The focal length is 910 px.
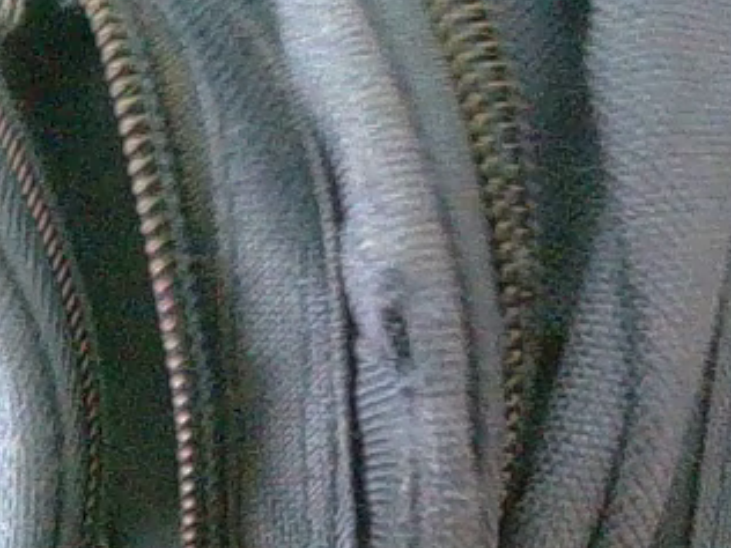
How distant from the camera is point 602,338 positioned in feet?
0.258

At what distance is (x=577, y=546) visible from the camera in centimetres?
7.7

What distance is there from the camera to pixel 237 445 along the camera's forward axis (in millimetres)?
93

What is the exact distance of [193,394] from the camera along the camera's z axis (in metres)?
0.091

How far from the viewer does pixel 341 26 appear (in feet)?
0.261

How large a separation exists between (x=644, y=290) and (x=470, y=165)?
19mm

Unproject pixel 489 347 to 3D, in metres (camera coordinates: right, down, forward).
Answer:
(0.010, 0.006, 0.076)

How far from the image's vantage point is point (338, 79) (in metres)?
0.079

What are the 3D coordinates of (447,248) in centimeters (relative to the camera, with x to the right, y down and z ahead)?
(0.7, -0.2, 7.5)

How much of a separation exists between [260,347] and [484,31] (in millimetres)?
36

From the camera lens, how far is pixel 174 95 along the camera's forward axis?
92 mm

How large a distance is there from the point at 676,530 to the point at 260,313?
2.37 inches

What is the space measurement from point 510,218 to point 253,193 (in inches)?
1.03

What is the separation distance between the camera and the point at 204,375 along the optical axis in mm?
92

